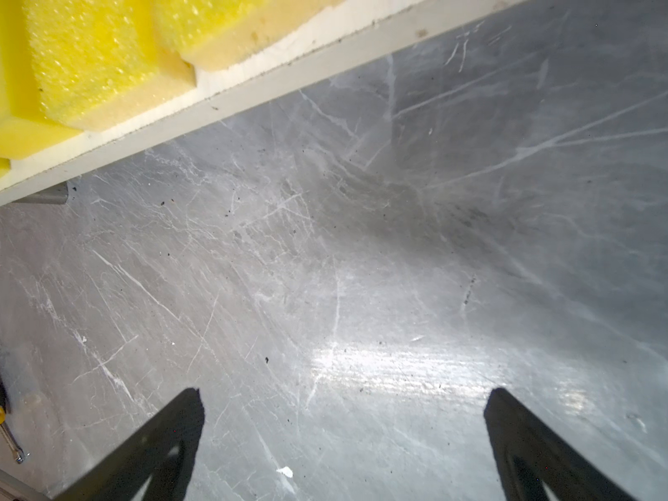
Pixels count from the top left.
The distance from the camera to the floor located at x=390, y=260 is 15.2 cm.
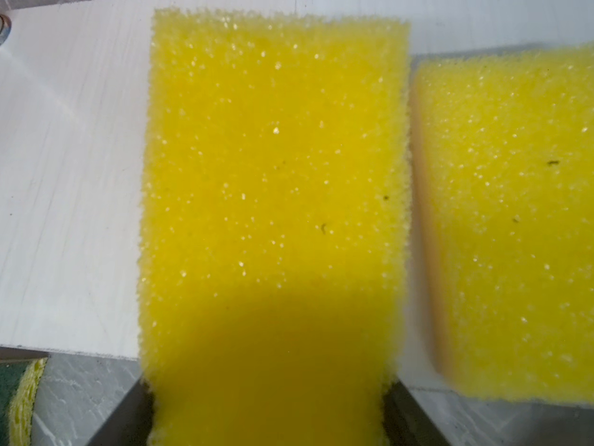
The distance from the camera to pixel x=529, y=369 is 11.0 cm.
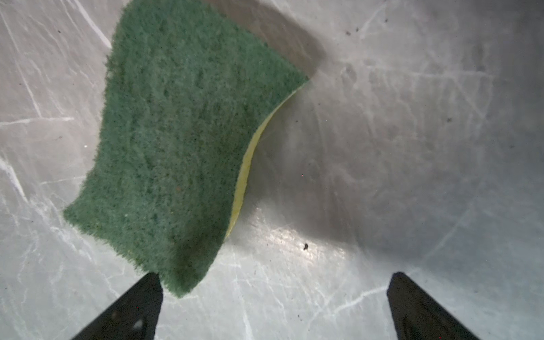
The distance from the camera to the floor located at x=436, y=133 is 9.9 cm.
